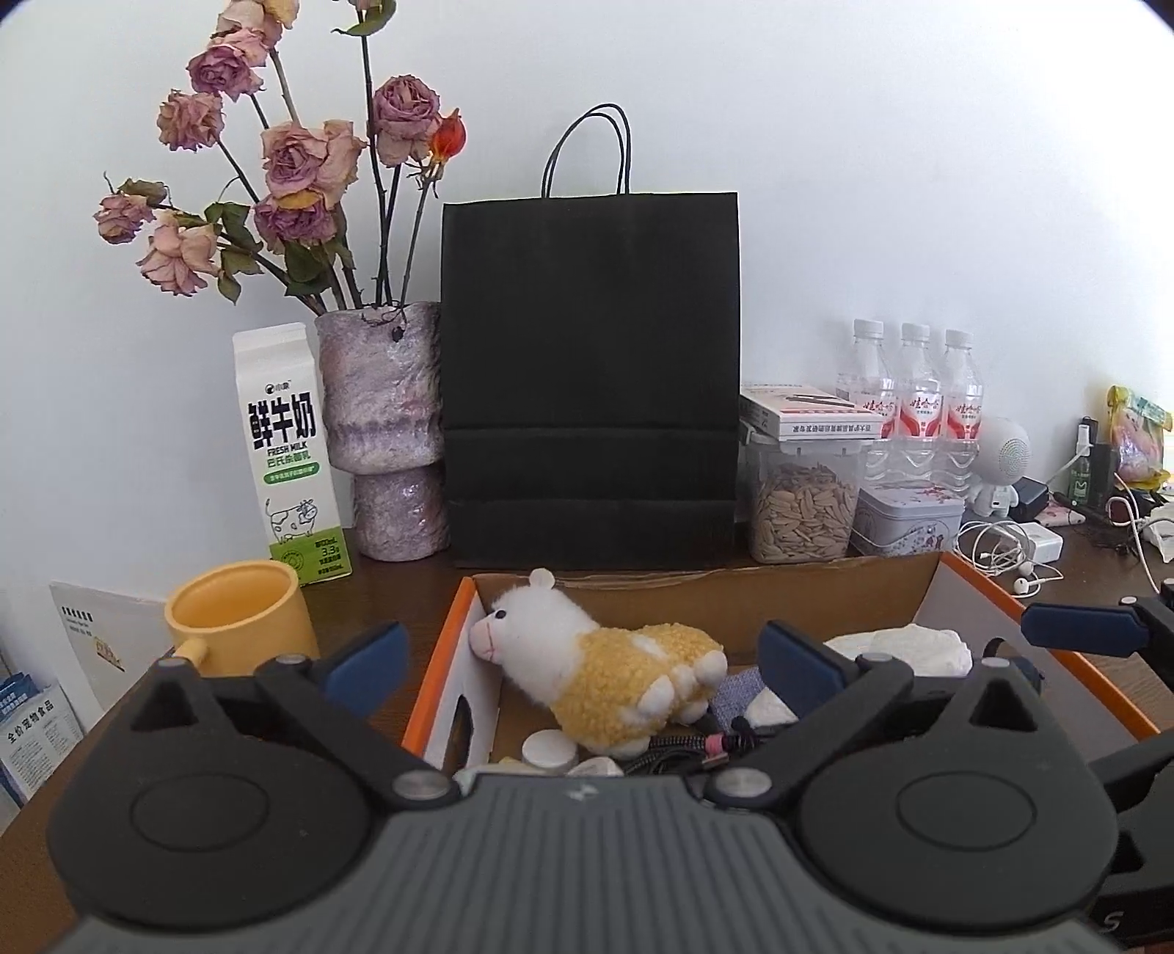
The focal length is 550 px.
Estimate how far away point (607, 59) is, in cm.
44.4
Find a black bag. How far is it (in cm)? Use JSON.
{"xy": [590, 382], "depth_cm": 44.8}
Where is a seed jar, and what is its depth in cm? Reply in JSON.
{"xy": [802, 500], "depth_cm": 45.7}
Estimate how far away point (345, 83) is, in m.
0.45
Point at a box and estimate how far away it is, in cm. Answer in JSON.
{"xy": [975, 585], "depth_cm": 28.3}
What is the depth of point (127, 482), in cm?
61.7
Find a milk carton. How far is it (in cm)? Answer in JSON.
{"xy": [290, 456], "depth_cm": 41.9}
